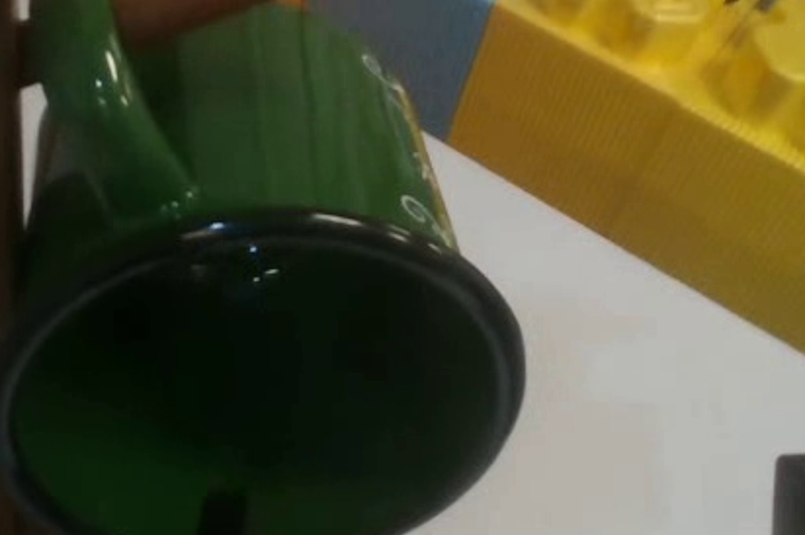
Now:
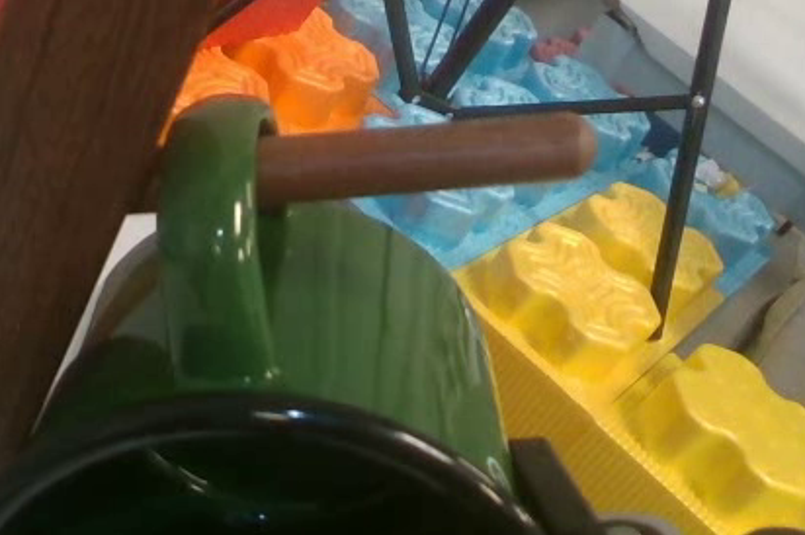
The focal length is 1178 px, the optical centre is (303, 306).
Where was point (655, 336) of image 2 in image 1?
out of view
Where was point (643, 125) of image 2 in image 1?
out of view
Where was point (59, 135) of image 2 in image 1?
out of view
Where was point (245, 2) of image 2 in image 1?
out of view
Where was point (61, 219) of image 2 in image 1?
out of view
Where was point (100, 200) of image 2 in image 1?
out of view
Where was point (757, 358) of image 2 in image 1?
out of view
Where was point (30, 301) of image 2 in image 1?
out of view
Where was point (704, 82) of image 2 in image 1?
out of view
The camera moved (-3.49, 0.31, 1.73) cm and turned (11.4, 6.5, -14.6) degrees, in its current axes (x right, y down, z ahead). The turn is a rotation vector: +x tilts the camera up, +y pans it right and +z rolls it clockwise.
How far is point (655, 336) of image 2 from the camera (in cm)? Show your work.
In image 1: out of view, so can't triangulate
Estimated depth ≈ 98.8 cm
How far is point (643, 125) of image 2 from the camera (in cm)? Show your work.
In image 1: out of view, so can't triangulate
Estimated depth ≈ 125.8 cm
